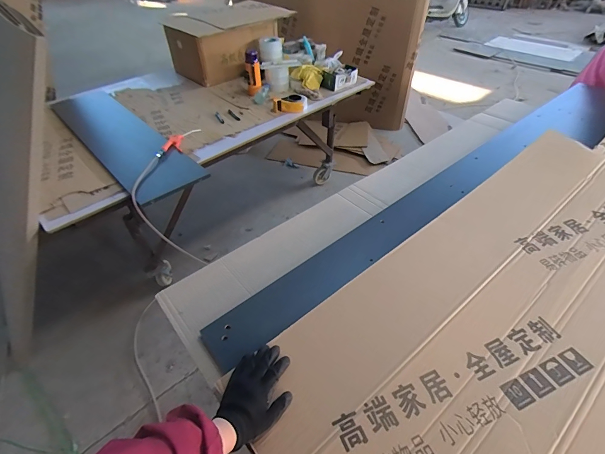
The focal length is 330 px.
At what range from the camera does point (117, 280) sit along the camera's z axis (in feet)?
6.181

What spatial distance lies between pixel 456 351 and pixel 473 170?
625mm

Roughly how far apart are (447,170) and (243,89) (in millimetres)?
1216

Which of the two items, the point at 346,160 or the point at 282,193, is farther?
the point at 346,160

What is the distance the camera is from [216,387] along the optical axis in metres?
0.597

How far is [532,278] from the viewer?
29.26 inches

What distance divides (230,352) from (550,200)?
0.926 metres

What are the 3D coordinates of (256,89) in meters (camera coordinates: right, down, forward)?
(-0.239, -0.716, 1.727)

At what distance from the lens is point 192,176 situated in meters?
1.399

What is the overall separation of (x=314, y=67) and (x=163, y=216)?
1.117 metres

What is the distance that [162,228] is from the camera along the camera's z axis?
1.450m

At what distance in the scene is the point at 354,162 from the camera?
2.314 m

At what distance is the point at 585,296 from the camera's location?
2.327 feet

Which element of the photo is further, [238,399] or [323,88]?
[323,88]

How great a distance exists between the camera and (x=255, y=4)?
6.678 feet

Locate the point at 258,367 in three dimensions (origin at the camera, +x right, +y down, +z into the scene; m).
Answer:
(-0.079, 0.255, 0.600)

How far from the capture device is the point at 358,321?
682mm

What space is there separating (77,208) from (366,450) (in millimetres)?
1325

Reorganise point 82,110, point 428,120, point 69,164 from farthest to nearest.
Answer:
point 428,120
point 82,110
point 69,164

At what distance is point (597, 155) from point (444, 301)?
808mm

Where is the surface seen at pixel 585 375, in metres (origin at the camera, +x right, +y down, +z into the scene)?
(0.505, 0.266, 0.592)

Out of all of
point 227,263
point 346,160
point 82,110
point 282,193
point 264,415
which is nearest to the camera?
point 264,415
